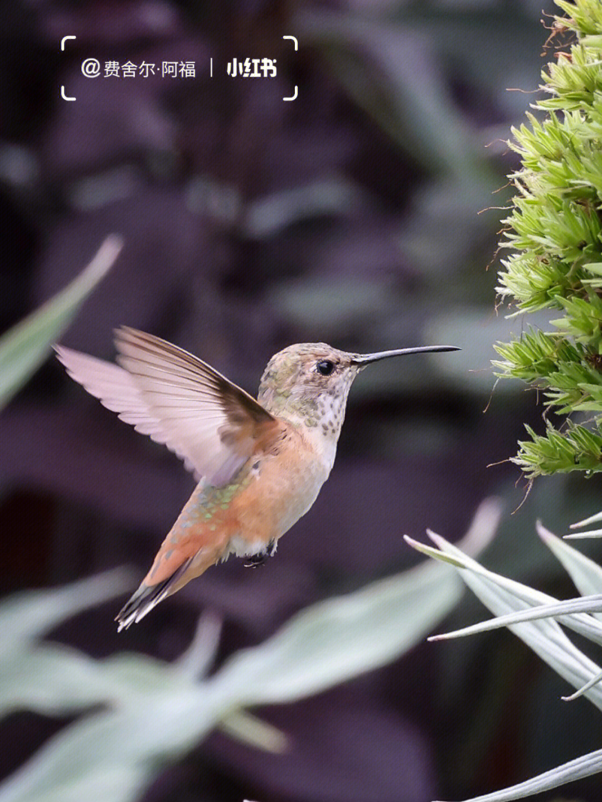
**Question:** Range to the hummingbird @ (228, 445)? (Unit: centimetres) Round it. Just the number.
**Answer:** 31

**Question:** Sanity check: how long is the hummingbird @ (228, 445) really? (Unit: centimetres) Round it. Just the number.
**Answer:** 8

